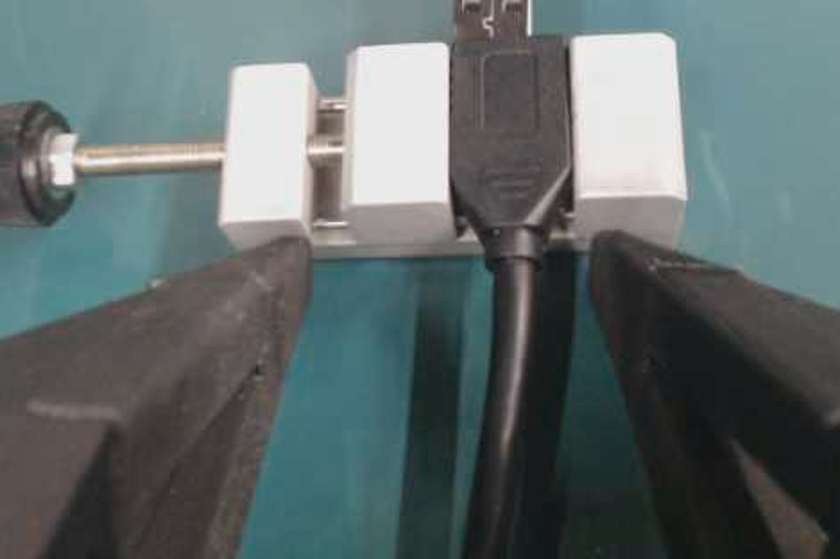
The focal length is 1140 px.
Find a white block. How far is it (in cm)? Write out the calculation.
Pixel: (627, 129)
Edges: (573, 139), (682, 138)
Size in the image = sqrt((682 - 573)^2 + (139 - 138)^2) = 109 px
Real size ≈ 1.3 cm
Distance = focal length * real size / size in the image = 1140 * 1.3 / 109 = 13.6 cm
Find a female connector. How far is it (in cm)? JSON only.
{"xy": [509, 129], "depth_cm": 14.4}
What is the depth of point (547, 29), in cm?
18.0
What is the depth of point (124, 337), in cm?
9.8
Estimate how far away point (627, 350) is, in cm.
14.2
